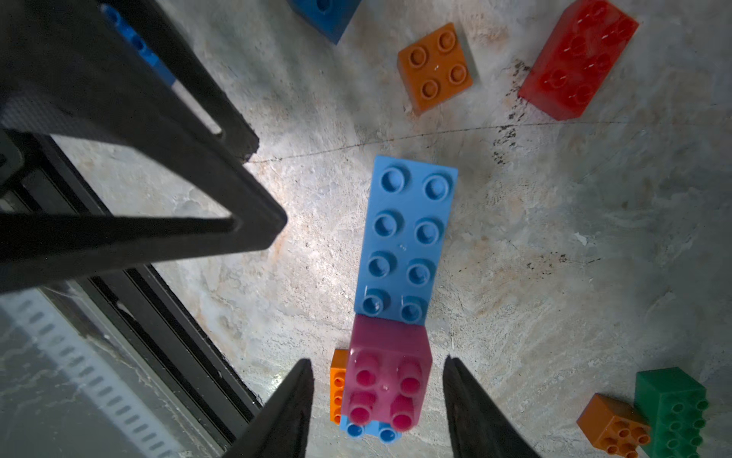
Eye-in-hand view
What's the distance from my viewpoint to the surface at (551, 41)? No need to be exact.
14 cm
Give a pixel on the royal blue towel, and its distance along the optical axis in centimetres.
I don't see any royal blue towel in this image.
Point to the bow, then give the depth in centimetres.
This photo doesn't show any bow.
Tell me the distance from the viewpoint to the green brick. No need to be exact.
19 cm
